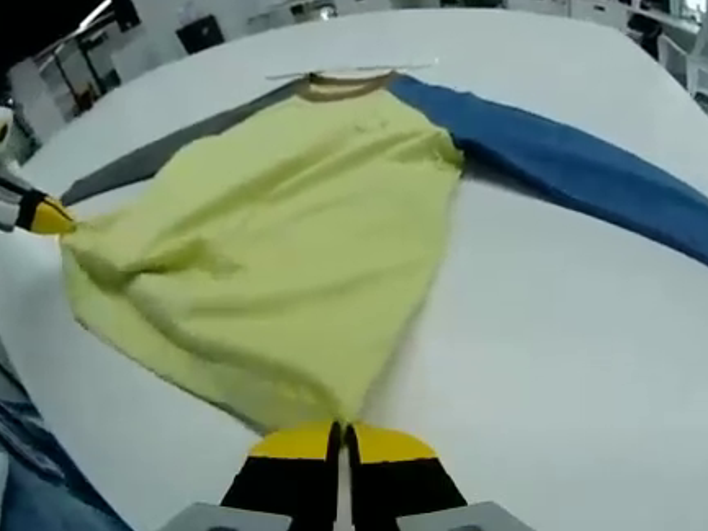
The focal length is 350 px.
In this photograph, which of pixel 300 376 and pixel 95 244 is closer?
pixel 300 376

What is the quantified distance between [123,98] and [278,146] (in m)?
1.187

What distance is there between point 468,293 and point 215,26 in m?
3.050

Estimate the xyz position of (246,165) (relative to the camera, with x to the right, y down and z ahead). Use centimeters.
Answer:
(-10.0, -9.4, 30.3)

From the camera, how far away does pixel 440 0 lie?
11.321 feet

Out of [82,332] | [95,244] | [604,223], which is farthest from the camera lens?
[95,244]

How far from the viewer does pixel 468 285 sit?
0.185m

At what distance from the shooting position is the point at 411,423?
0.143 meters

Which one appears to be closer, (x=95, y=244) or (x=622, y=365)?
(x=622, y=365)

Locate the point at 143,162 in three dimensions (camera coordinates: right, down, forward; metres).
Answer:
(-0.304, -0.151, 0.419)

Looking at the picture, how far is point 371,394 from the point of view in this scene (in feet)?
0.509

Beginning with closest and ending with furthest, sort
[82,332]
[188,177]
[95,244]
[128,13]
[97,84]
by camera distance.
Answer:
[82,332], [95,244], [188,177], [128,13], [97,84]

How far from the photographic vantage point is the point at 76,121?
1211 mm

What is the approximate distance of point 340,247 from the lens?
0.711 ft

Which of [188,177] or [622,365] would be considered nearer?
[622,365]

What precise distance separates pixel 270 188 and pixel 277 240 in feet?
0.205

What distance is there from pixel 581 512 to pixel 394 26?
860 millimetres

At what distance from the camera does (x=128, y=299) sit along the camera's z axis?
8.99 inches

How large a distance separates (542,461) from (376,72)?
485 millimetres

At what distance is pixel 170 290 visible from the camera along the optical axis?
21.2 centimetres

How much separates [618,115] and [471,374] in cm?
35.2

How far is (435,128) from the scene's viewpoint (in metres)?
0.281

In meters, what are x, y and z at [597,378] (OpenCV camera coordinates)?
(0.120, 0.054, 0.132)
